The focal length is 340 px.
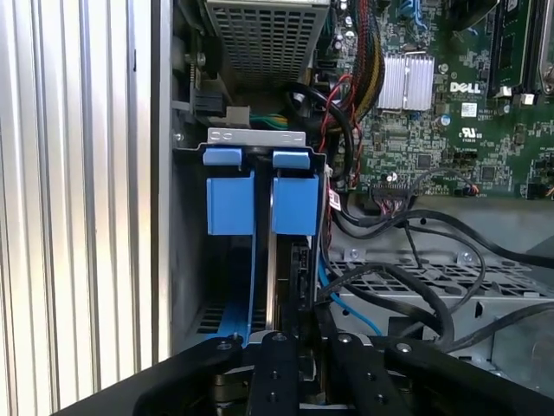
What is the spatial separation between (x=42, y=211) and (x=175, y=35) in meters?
0.246

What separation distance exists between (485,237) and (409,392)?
0.899 feet

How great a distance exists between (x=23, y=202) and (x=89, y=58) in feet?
0.459

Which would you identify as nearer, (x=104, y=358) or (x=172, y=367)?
(x=172, y=367)

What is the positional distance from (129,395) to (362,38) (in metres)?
0.220

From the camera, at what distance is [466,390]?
7.9 cm

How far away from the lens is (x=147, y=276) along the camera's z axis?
319mm

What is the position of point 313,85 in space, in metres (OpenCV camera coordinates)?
(0.030, -0.101, 0.271)

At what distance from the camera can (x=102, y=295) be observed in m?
0.317

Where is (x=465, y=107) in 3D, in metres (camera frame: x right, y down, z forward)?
(0.160, -0.088, 0.287)

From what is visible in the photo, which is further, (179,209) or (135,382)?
(179,209)

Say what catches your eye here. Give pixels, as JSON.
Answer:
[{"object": "disk", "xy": [253, 276]}]

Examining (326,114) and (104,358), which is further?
(104,358)

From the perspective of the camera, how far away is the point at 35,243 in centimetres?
30.7

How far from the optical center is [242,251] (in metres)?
0.309

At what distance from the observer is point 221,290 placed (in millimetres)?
281

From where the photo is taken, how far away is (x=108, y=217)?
1.019 ft

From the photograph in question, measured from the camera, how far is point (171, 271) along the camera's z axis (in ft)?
0.497
